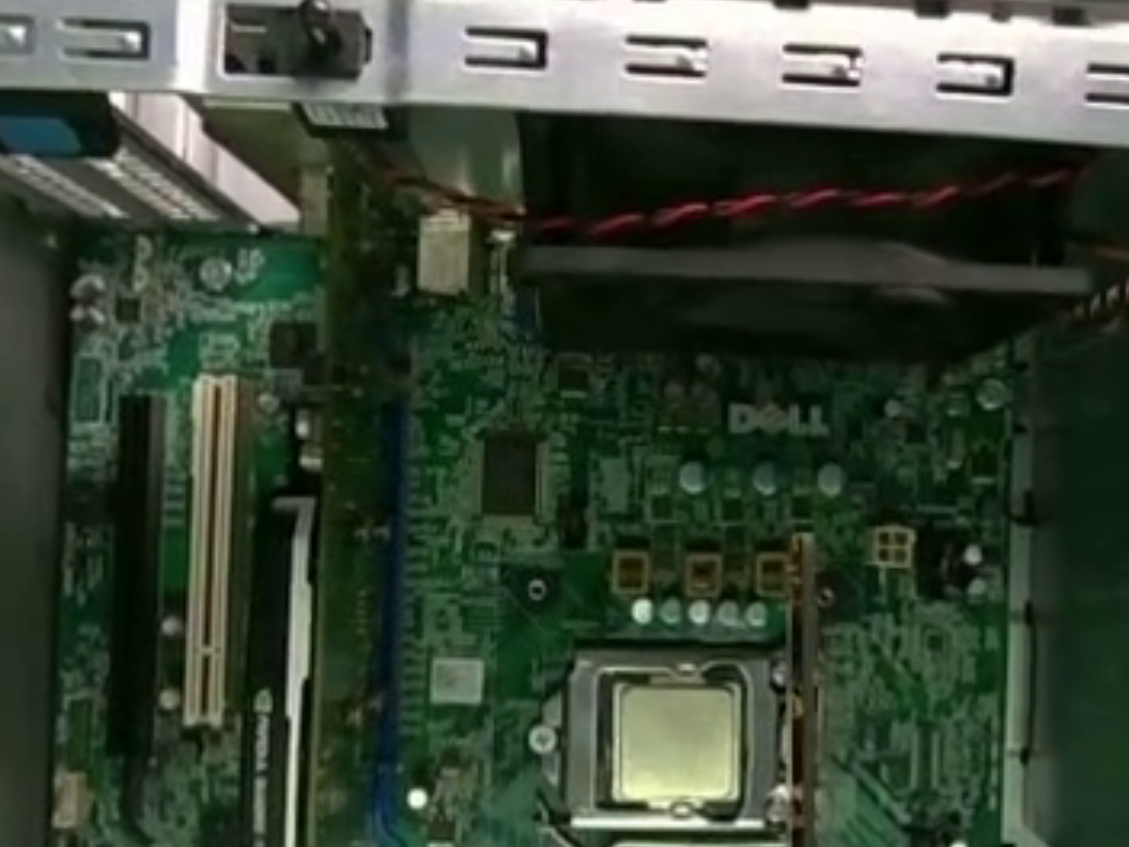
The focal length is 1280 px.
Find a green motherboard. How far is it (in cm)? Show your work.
Position in the image: (431, 585)
Edges: (58, 671), (1003, 724)
Size in the image = sqrt((1003 - 58)**2 + (724 - 671)**2) = 946 px
Physical size ~ 24.3 cm
Depth = focal length * physical size / size in the image = 1280 * 24.3 / 946 = 32.9 cm
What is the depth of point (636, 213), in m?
0.19
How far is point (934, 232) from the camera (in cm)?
19.4
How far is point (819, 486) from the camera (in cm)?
33.5
